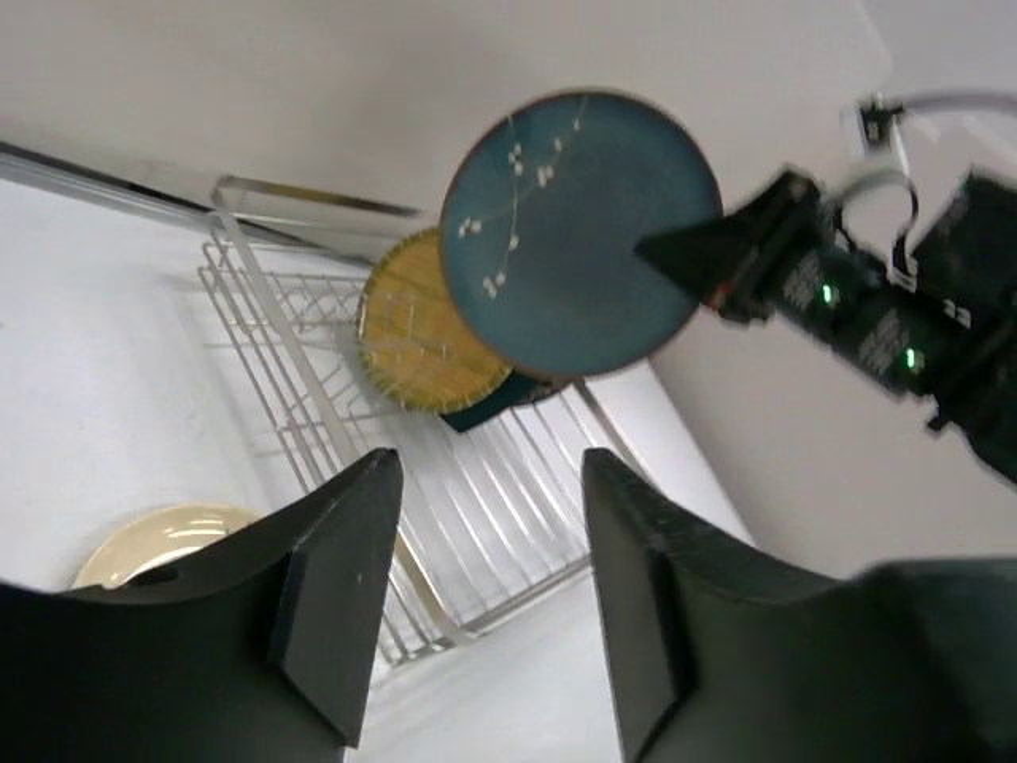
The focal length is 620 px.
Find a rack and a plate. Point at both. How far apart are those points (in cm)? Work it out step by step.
Rack: pixel (493, 531), depth ≈ 58.2 cm
Plate: pixel (583, 174), depth ≈ 46.8 cm
Offset across the image ≈ 30.4 cm
Depth offset = 58.2 − 46.8 = 11.4 cm
Distance = √(offset across the image² + depth offset²) = √(30.4² + 11.4²) = 32.5 cm
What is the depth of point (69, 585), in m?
0.342
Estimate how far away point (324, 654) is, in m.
0.090
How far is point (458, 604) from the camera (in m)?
0.503
